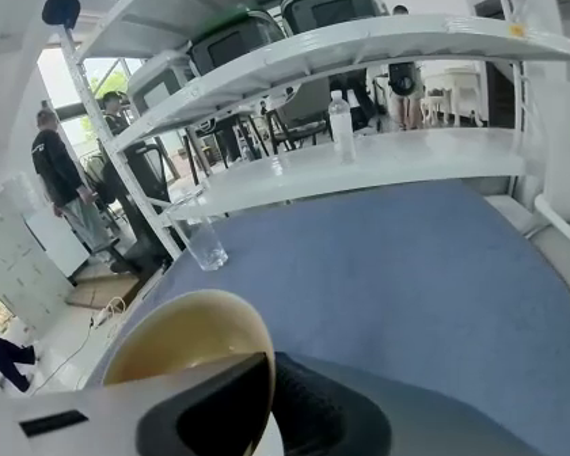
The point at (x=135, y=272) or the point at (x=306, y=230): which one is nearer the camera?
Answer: point at (x=306, y=230)
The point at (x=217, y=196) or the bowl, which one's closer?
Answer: bowl
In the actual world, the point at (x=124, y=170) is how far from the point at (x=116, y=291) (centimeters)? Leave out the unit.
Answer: 158.8
